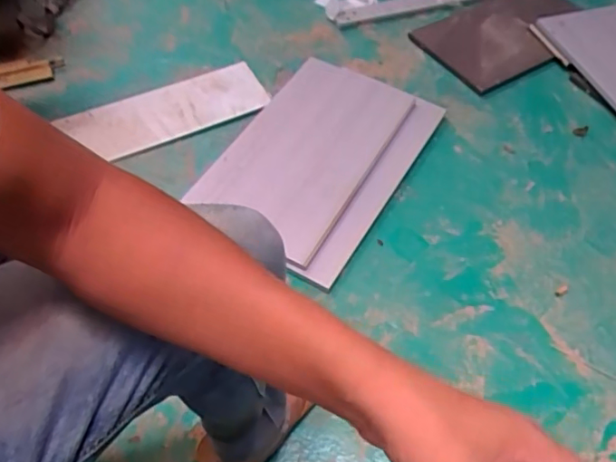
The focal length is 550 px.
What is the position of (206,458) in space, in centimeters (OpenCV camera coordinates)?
(-16.0, 36.3, 89.3)

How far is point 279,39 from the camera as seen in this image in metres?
1.625

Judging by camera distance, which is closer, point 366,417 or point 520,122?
point 366,417

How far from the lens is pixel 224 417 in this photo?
63.8 centimetres

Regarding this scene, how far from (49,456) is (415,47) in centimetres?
147.0

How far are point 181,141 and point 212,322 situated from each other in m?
1.023

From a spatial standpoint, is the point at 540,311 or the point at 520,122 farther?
the point at 520,122

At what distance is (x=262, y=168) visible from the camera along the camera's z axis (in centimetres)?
124.5

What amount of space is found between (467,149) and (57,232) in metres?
1.116

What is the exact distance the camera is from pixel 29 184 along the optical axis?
35.9 cm

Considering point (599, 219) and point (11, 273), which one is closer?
point (11, 273)

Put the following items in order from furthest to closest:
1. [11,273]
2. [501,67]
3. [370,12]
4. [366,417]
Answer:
[370,12], [501,67], [11,273], [366,417]

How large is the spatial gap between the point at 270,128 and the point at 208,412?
0.815 m

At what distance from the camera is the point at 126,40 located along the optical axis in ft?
4.966

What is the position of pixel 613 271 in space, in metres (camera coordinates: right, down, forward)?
(0.630, 0.083, 1.113)

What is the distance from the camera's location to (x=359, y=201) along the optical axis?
119.9 cm

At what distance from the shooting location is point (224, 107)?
4.529ft

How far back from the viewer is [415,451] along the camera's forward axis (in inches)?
11.74

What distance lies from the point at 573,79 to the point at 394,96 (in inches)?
19.88

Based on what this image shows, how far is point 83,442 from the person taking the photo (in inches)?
16.92

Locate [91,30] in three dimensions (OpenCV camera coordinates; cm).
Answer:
(-58.0, -54.0, 152.1)

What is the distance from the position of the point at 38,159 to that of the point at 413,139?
1.031 metres

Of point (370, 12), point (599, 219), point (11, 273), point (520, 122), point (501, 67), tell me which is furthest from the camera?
point (370, 12)
